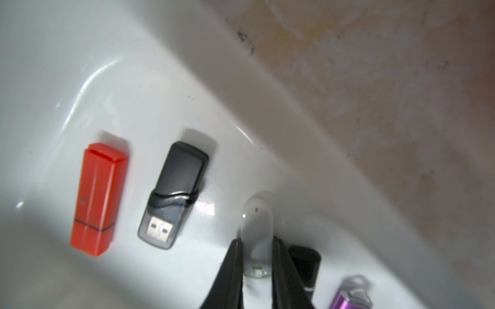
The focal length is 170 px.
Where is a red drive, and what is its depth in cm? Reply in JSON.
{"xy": [105, 161], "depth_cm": 8.1}
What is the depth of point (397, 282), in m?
0.10
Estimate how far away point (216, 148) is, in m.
0.08
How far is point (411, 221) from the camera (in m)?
0.09
